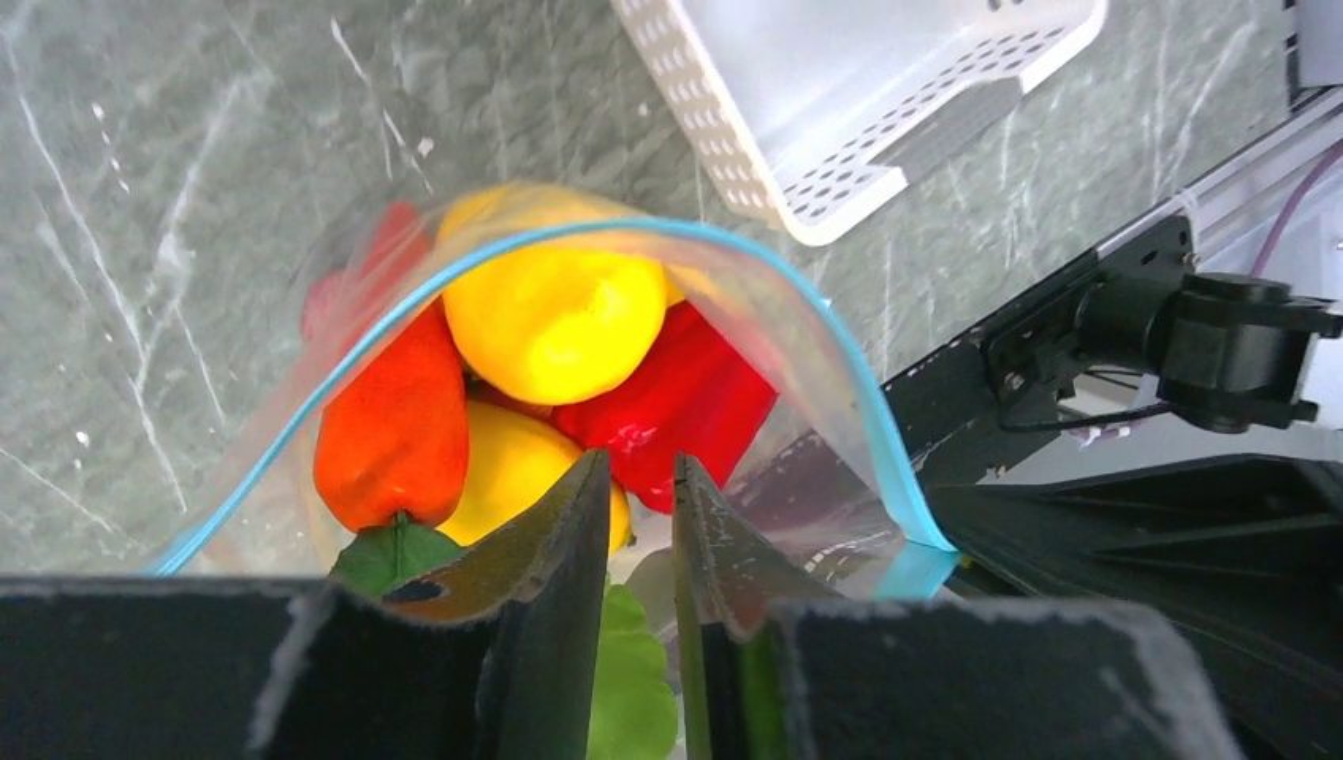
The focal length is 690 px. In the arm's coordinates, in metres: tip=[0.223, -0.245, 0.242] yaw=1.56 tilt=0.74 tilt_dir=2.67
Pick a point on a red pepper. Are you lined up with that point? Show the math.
Red pepper: pixel (692, 404)
Where the gripper would land if lowered straight down: (561, 383)
Gap right in the picture ≈ 0.054 m
Gap up in the picture ≈ -0.016 m
Picture right, in the arm's axes = (cos(yaw), sin(yaw)) = (cos(1.56), sin(1.56)) = (0.011, 1.000)
Picture up, in the arm's axes = (-sin(yaw), cos(yaw)) = (-1.000, 0.011)
Move = gap right * picture right + gap up * picture up = 0.054 * (0.011, 1.000) + (-0.016) * (-1.000, 0.011) = (0.017, 0.054) m
Target = tip + move = (0.223, -0.245) + (0.017, 0.054) = (0.240, -0.191) m
Distance to move = sqrt(0.017^2 + 0.054^2) = 0.057 m
Lined up (within 0.02 m)? 0.057 >= 0.02, so no
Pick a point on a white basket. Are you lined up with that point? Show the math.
White basket: pixel (832, 94)
Where the gripper would land if lowered straight down: (561, 383)
Gap right in the picture ≈ 0.193 m
Gap up in the picture ≈ 0.122 m
Picture right, in the arm's axes = (cos(yaw), sin(yaw)) = (cos(1.56), sin(1.56)) = (0.011, 1.000)
Picture up, in the arm's axes = (-sin(yaw), cos(yaw)) = (-1.000, 0.011)
Move = gap right * picture right + gap up * picture up = 0.193 * (0.011, 1.000) + 0.122 * (-1.000, 0.011) = (-0.120, 0.194) m
Target = tip + move = (0.223, -0.245) + (-0.120, 0.194) = (0.103, -0.051) m
Distance to move = sqrt((-0.120)^2 + 0.194^2) = 0.228 m
Lined up (within 0.02 m)? 0.228 >= 0.02, so no
